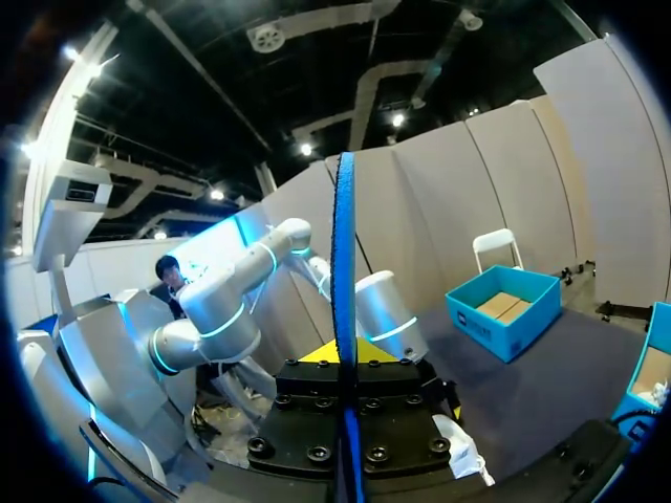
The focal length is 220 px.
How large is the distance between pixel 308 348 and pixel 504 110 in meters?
3.168

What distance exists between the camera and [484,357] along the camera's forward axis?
55.6 centimetres

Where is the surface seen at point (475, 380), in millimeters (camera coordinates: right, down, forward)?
(362, 356, 490)

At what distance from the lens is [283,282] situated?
82.51 inches

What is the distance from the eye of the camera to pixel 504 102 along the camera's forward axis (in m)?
2.971

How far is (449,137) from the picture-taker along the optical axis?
173.0 centimetres

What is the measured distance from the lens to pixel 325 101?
364.0 cm

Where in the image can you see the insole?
(343, 274)

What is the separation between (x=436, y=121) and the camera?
4.415 meters

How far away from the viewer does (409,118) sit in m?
4.759

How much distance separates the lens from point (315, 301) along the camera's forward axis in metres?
2.093

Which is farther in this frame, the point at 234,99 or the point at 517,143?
the point at 234,99

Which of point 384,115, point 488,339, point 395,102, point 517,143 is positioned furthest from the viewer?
point 384,115

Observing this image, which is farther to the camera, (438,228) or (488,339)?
(438,228)

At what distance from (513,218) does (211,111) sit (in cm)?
434.5

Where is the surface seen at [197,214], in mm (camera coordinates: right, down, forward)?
(-3686, -1055, 4346)

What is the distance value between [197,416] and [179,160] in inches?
163.70

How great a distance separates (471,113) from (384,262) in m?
4.452
